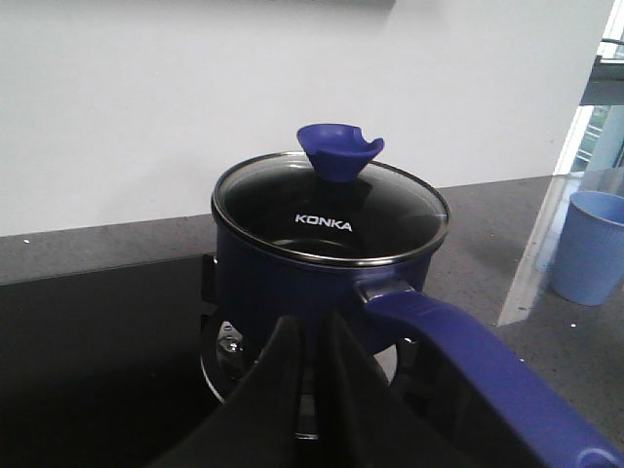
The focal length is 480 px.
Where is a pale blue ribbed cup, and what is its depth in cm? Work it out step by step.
Pixel: (588, 267)
Edges: (579, 303), (608, 193)
Apparent span = √((608 - 579)² + (303 - 193)²) = 114 px
True span ≈ 12.3 cm
Depth = focal length × true span / apparent span = 480 × 12.3 / 114 = 51.8 cm
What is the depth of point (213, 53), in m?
0.519
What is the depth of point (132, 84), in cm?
49.7
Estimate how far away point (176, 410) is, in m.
0.350
